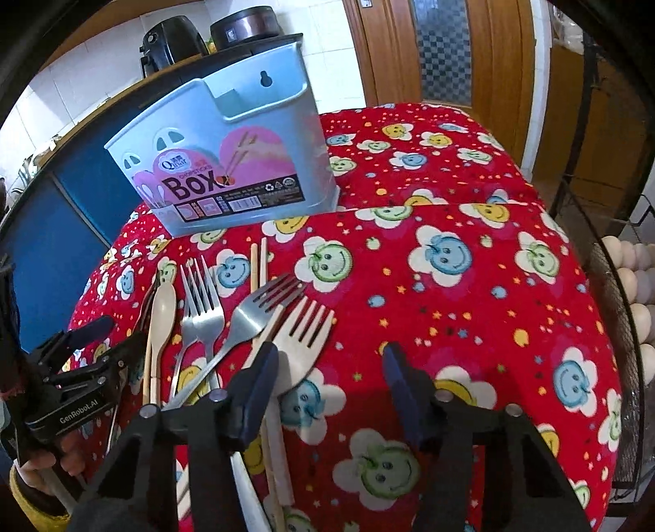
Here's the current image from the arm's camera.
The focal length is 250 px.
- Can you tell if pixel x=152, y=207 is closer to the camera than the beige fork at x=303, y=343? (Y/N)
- N.
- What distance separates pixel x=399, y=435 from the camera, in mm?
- The camera is 95 mm from pixel x=399, y=435.
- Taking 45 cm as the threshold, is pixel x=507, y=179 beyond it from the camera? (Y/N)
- N.
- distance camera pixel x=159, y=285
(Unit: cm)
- Approximately 19.0 cm.
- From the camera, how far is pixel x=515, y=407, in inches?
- Looks like 2.4 in.
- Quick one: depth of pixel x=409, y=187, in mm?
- Approximately 198 mm.
